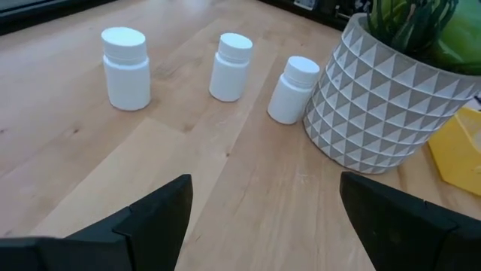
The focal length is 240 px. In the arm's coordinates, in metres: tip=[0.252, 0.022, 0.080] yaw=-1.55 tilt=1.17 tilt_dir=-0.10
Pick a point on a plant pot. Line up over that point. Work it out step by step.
Plant pot: at (385, 100)
Going straight down, the gripper lands at: (222, 256)
Error right in the picture ≈ 0.117 m
Error up in the picture ≈ 0.107 m
Picture right, in the arm's axes = (cos(yaw), sin(yaw)) = (cos(-1.55), sin(-1.55)) = (0.021, -1.000)
Picture up, in the arm's axes = (-sin(yaw), cos(yaw)) = (1.000, 0.021)
Move = error right × picture right + error up × picture up = 0.117 × (0.021, -1.000) + 0.107 × (1.000, 0.021) = (0.109, -0.115) m
Goal = tip + move = (0.252, 0.022) + (0.109, -0.115) = (0.361, -0.093) m
Distance to move = √(0.109² + (-0.115)²) = 0.158 m
Lined up before moving (within 0.02 m)? 0.158 ≥ 0.02, so no
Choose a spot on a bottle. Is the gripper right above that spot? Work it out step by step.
Bottle: at (125, 59)
Going straight down, the gripper lands at: (222, 256)
Error right in the picture ≈ -0.105 m
Error up in the picture ≈ 0.133 m
Picture right, in the arm's axes = (cos(yaw), sin(yaw)) = (cos(-1.55), sin(-1.55)) = (0.021, -1.000)
Picture up, in the arm's axes = (-sin(yaw), cos(yaw)) = (1.000, 0.021)
Move = error right × picture right + error up × picture up = -0.105 × (0.021, -1.000) + 0.133 × (1.000, 0.021) = (0.131, 0.108) m
Goal = tip + move = (0.252, 0.022) + (0.131, 0.108) = (0.383, 0.130) m
Distance to move = √(0.131² + 0.108²) = 0.170 m
Lined up (within 0.02 m)? 0.170 ≥ 0.02, so no
